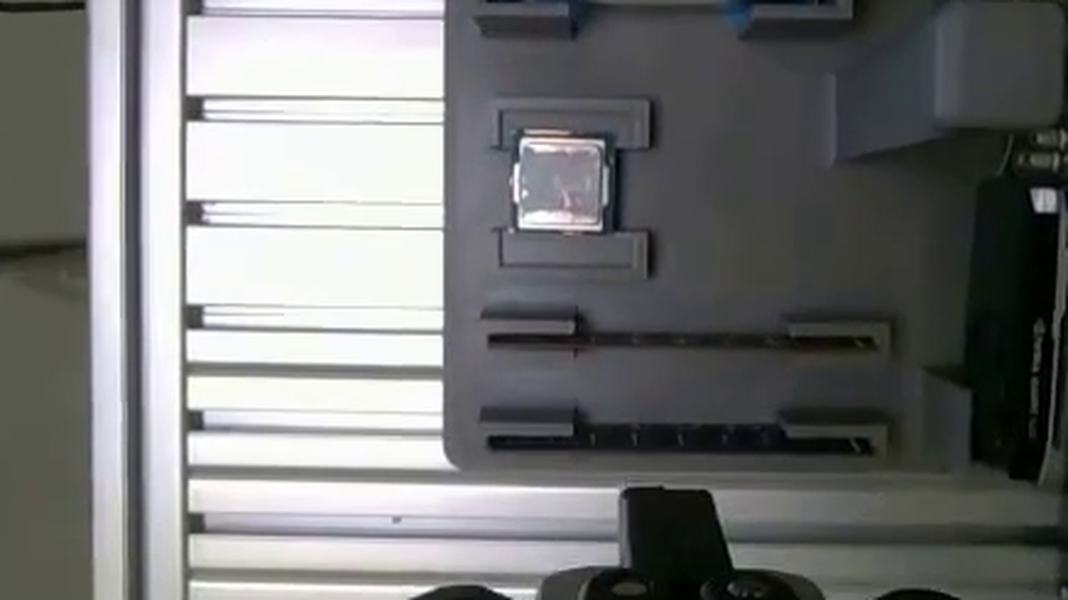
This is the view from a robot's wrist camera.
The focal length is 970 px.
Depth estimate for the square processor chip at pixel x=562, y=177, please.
around 0.343 m
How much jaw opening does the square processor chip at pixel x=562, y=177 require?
around 0.035 m
